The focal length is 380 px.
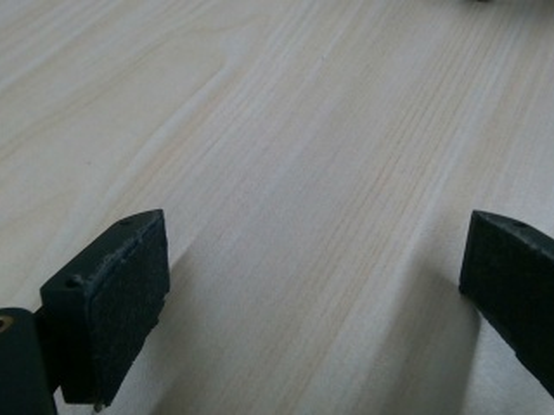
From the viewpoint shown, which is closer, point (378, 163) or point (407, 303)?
point (407, 303)

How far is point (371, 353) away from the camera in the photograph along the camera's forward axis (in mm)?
95

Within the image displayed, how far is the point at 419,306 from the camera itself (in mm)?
100

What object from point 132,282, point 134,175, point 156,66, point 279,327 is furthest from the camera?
point 156,66

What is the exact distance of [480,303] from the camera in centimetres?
8.8

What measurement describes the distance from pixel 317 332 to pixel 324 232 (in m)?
0.029

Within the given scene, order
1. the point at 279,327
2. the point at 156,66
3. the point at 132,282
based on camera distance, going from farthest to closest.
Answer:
the point at 156,66 → the point at 279,327 → the point at 132,282

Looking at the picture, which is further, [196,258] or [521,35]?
[521,35]

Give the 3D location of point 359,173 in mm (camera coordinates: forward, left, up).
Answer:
(120, -26, 11)

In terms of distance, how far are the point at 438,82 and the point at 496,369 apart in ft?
0.327

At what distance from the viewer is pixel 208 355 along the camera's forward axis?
0.094 meters

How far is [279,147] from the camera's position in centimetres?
12.5

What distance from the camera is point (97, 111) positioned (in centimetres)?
13.2

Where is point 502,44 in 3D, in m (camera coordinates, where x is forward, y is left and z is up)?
(0.150, -0.092, 0.067)

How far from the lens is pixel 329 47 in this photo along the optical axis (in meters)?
0.149

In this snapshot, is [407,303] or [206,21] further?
[206,21]

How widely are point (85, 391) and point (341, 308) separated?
6.2 cm

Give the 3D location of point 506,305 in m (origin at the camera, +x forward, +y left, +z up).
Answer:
(0.076, -0.047, -0.020)

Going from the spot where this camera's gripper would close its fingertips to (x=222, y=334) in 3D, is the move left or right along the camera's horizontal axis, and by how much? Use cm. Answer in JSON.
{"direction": "left", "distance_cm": 2.6}

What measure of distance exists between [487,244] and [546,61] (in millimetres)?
110

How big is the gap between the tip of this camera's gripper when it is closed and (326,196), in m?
0.011

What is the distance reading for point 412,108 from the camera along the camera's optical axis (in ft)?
0.438

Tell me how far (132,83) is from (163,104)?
0.054 ft

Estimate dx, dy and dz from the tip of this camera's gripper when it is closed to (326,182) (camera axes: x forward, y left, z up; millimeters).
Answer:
(6, -4, 14)

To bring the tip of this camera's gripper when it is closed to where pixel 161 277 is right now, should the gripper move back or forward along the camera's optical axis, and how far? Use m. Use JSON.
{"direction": "back", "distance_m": 0.027}

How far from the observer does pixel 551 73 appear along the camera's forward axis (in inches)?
5.59

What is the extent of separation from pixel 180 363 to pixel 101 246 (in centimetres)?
4.1
